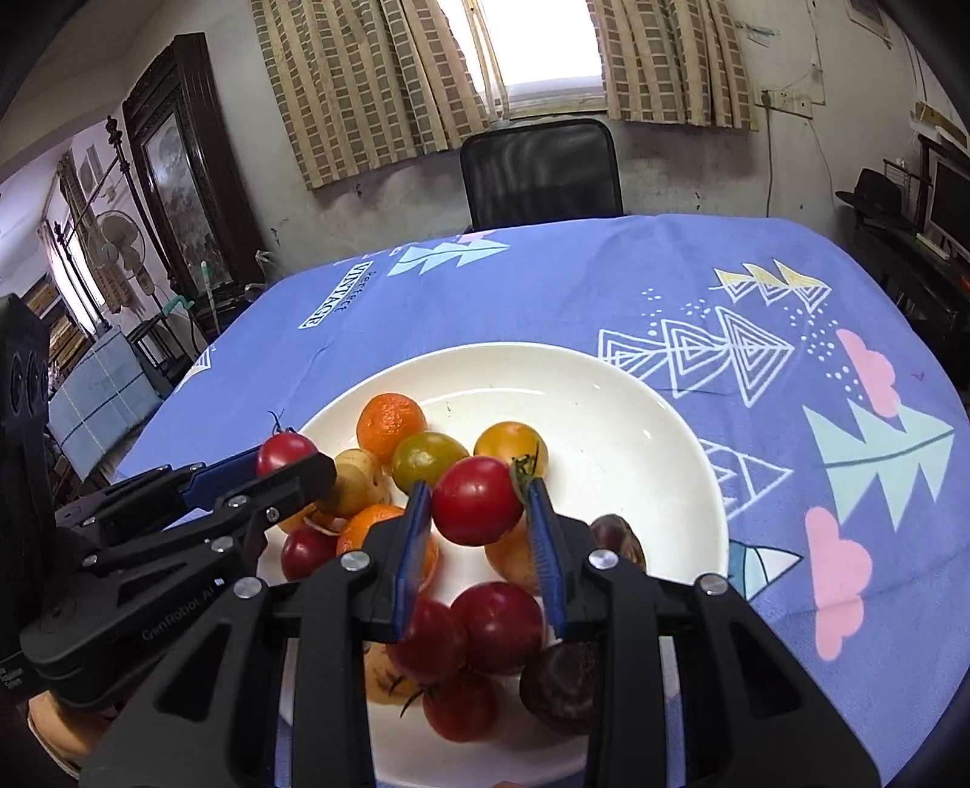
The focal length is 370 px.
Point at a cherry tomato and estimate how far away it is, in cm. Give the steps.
Location: (476, 507)
Edges: (458, 461), (490, 543)
Size in the image = √((490 - 458)² + (543 - 461)²) = 88 px
Physical size ≈ 2.8 cm
Distance from the camera = focal length · physical size / size in the image = 370 · 2.8 / 88 = 11.8 cm
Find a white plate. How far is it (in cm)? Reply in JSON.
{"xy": [624, 455], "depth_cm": 19.1}
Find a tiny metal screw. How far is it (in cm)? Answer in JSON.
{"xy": [601, 559], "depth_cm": 7.5}
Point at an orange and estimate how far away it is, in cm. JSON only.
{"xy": [388, 419], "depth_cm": 21.1}
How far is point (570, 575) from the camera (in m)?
0.073
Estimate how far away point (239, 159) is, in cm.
107.7
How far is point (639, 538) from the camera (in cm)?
15.9
